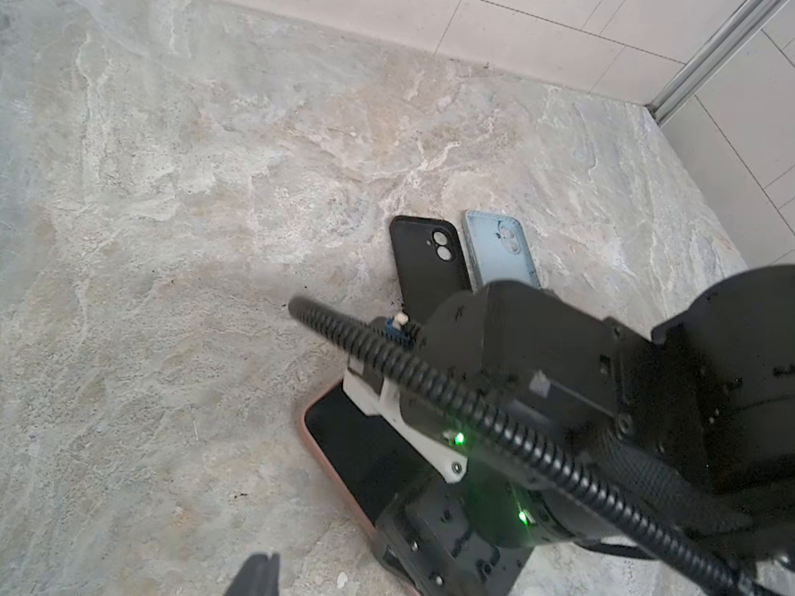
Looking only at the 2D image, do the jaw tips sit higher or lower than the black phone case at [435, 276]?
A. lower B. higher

A

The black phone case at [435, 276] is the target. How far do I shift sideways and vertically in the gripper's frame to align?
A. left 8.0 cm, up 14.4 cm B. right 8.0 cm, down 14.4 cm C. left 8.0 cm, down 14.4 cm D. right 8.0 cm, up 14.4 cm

B

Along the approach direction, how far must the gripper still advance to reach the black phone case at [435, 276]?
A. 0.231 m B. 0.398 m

B

